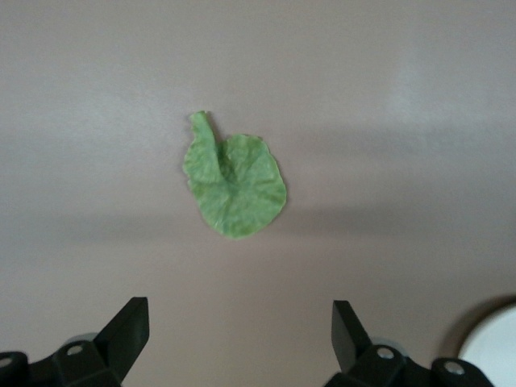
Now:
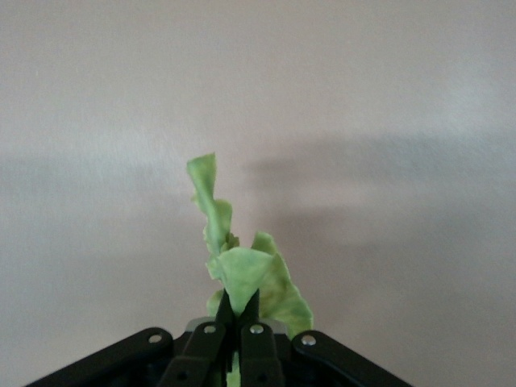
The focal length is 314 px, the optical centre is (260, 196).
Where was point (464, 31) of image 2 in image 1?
[401, 35]
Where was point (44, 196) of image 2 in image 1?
[121, 134]
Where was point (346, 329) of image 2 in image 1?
[319, 228]
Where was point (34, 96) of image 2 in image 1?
[116, 64]
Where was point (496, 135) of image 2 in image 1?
[418, 103]
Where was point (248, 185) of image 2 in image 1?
[259, 131]
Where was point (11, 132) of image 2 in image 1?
[99, 89]
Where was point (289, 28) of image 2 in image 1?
[289, 26]
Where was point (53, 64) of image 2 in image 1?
[130, 43]
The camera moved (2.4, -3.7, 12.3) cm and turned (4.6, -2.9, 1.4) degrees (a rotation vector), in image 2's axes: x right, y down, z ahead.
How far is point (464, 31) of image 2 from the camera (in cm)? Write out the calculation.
Match in image 1: (401, 35)
Lens distortion: small
Corrected for the turn = (401, 35) rotated by (-4.6, 2.9, -1.4) degrees = (411, 59)
Disparity in x = 411 − 464 = -53 px
Pixels from centre = 411 − 260 = 151 px
Depth = (focal length × move right − pixels from centre × move ahead) ÷ disparity = (314 × 2.4 − 151 × 12.3) ÷ (-53) = (753.6 − 1857.3) ÷ (-53) = -1103.7 ÷ (-53) = 20.8 cm
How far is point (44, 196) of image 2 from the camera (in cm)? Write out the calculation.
Match in image 1: (121, 134)
Lens distortion: small
Corrected for the turn = (121, 134) rotated by (-4.6, 2.9, -1.4) degrees = (140, 164)
Disparity in x = 140 − 44 = 96 px
Pixels from centre = 140 − 260 = -120 px
Depth = (focal length × move right − pixels from centre × move ahead) ÷ disparity = (314 × 2.4 − (-120) × 12.3) ÷ 96 = (753.6 − (-1476)) ÷ 96 = 2229.6 ÷ 96 = 23.2 cm
